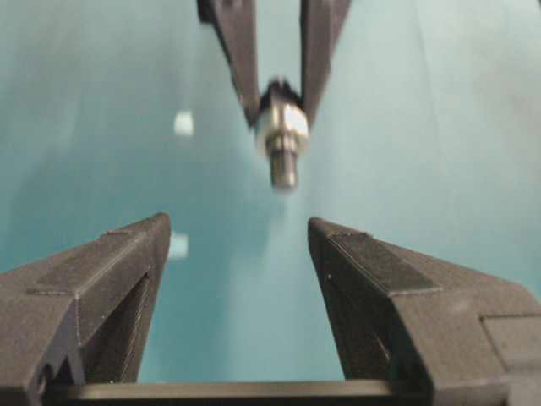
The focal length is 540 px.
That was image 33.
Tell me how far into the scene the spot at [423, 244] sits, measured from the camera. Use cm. About 30.9 cm from the camera.
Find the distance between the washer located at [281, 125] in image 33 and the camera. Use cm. Its depth is about 21.4 cm.
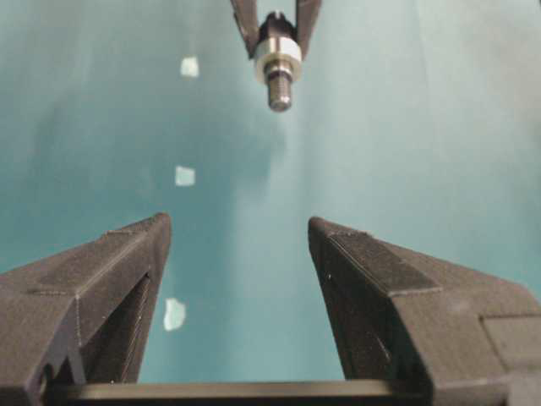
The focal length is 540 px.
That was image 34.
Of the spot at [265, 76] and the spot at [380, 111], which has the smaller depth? That's the spot at [265, 76].
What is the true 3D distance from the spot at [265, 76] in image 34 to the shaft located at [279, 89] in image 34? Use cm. About 1.4 cm, straight-line.
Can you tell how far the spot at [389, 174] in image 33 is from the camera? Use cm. Depth: 32.8 cm.
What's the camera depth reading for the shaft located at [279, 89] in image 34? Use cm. 24.2 cm, roughly.
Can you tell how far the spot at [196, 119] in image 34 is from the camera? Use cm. I'd estimate 33.5 cm.
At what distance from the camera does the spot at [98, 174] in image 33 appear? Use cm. It's 29.6 cm away.
